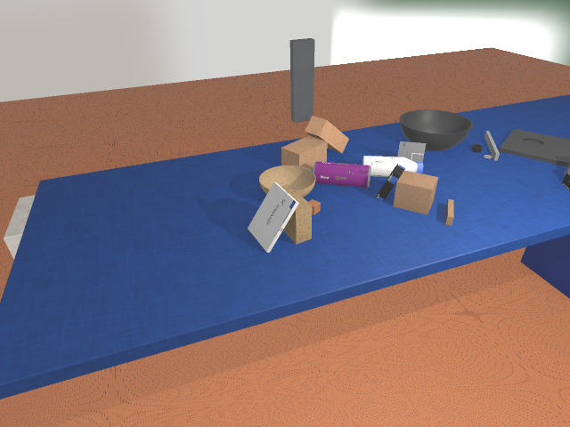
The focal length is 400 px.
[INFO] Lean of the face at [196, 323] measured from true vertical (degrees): 89 degrees
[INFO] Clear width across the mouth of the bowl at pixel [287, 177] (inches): 5.0 inches
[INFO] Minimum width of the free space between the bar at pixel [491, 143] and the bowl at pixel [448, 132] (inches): 2.9 inches
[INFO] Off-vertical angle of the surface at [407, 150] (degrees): 0 degrees
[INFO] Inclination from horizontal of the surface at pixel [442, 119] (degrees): 67 degrees
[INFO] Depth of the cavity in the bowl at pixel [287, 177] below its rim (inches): 1.6 inches
